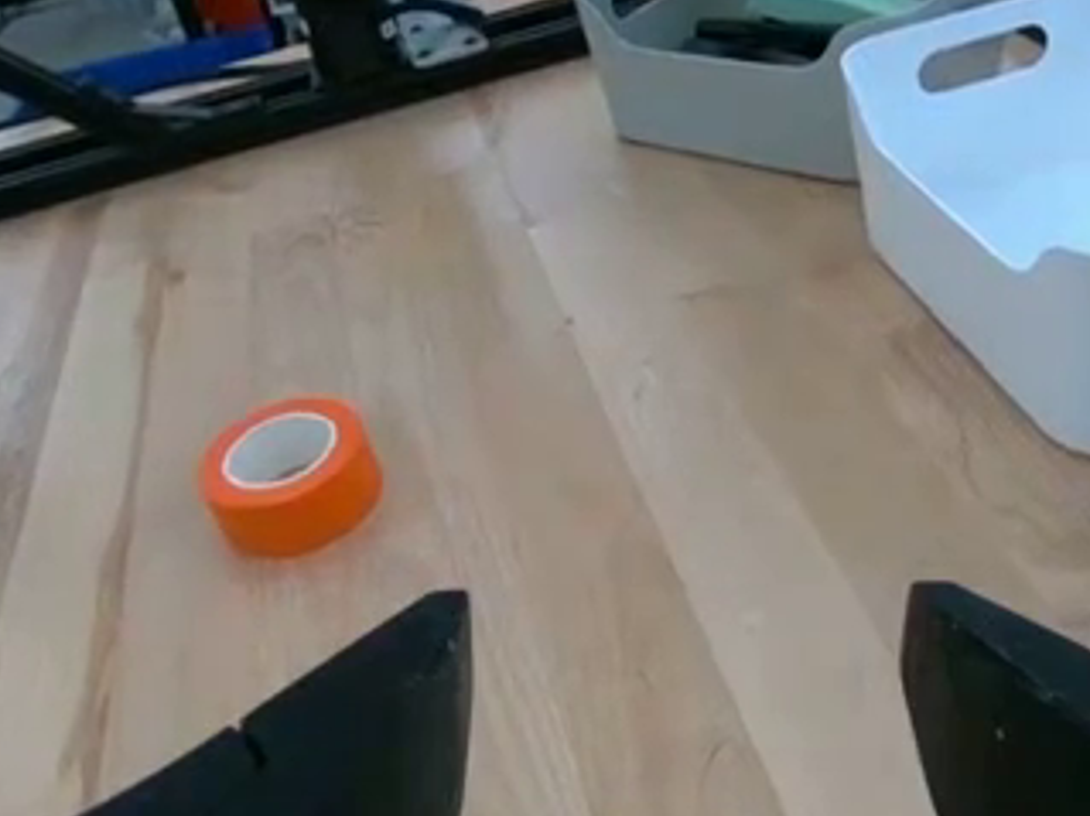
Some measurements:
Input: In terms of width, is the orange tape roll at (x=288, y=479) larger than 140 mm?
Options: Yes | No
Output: No
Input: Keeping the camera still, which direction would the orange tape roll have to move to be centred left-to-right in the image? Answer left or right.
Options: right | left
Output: right
